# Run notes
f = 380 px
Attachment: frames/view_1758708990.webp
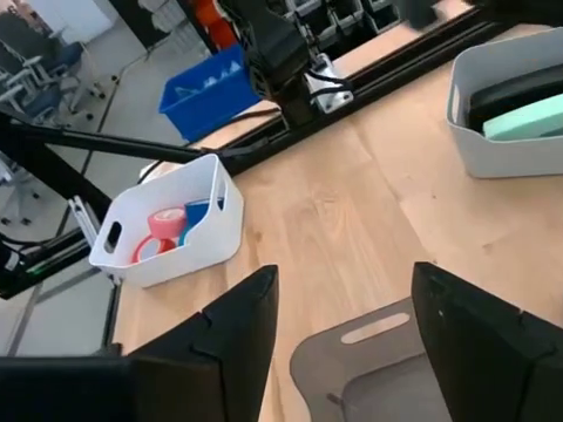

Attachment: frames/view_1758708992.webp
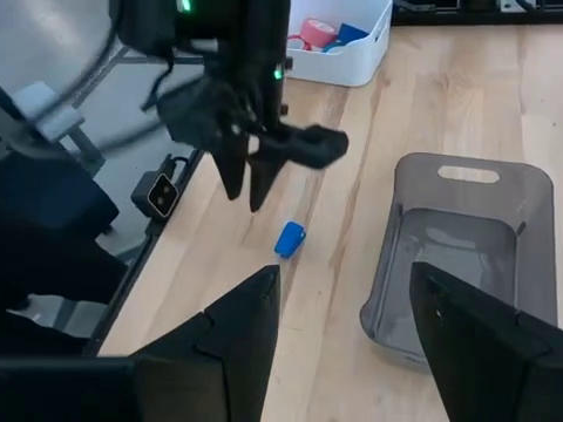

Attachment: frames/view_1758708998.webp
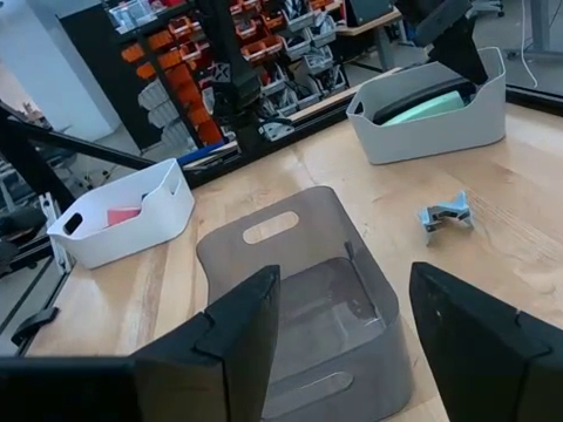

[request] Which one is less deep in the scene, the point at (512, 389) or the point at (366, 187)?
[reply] Looks like the point at (512, 389).
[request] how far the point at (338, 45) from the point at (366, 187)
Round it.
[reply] Somewhere around 80 inches.
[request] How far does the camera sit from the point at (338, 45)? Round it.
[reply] Somewhere near 89 inches.
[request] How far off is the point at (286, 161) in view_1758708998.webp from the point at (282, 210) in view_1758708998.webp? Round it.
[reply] My estimate is 12 inches.
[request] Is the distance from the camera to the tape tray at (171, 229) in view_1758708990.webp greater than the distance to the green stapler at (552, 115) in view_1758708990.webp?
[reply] Yes
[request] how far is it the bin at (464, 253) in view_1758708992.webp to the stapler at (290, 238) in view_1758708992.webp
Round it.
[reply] Estimated: 7 inches.
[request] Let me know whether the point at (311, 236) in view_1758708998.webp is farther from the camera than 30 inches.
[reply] No
